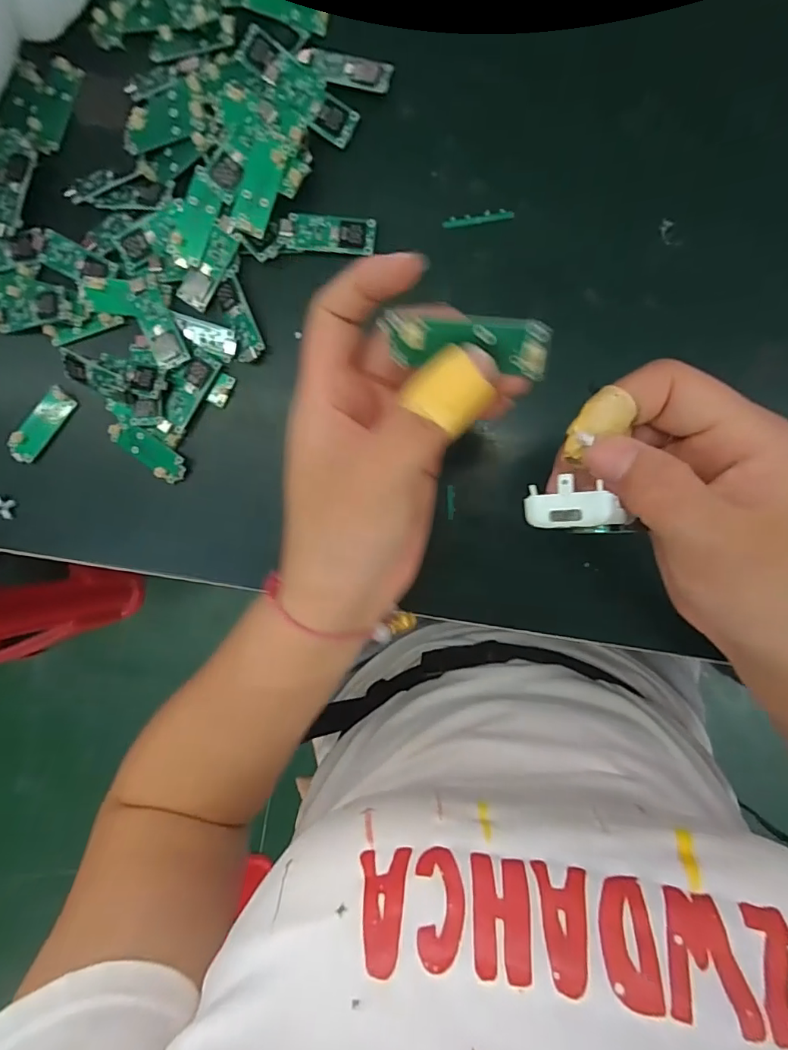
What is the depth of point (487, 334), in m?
0.150
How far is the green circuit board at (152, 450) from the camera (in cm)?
29.8
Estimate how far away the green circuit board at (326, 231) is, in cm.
27.6
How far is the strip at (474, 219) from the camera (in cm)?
27.0
